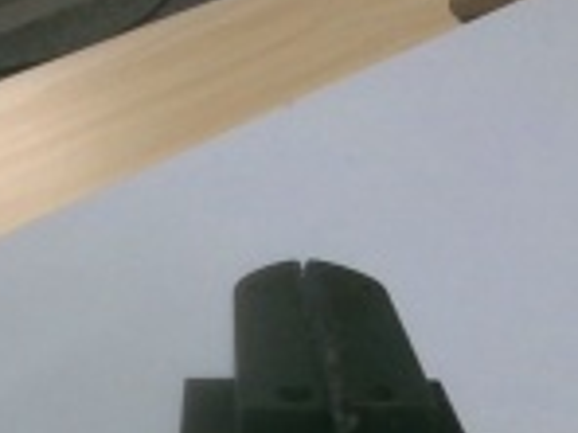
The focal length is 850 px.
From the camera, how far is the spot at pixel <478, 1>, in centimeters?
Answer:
42.3 cm.
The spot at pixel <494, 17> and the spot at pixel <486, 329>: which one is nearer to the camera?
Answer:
The spot at pixel <486, 329>.
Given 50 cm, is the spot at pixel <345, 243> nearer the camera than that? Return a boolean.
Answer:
True
